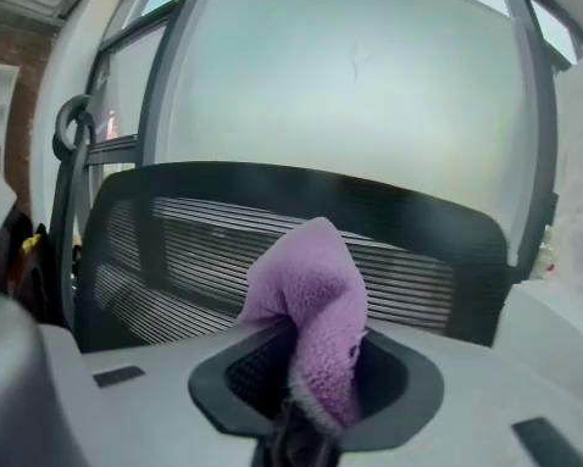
<question>For the point at (x=443, y=111) and the point at (x=294, y=292), which is farther from the camera?</question>
<answer>the point at (x=443, y=111)</answer>
<question>What's the camera depth reading for the point at (x=461, y=189)? Give it in meters.</question>
<answer>0.497m</answer>
<question>Can you tell me whether the point at (x=449, y=138) or the point at (x=166, y=154) is closer to the camera?</question>
<answer>the point at (x=449, y=138)</answer>
<question>Camera distance of the point at (x=427, y=160)? Give it in meters.</question>
<answer>0.509m</answer>
<question>Say the depth of the point at (x=304, y=96). Give it in meters.</question>
<answer>0.560m</answer>
<question>How far apart, point to point, are the point at (x=294, y=292) and the point at (x=166, y=154)? Give it in meters.</question>
<answer>1.008m</answer>
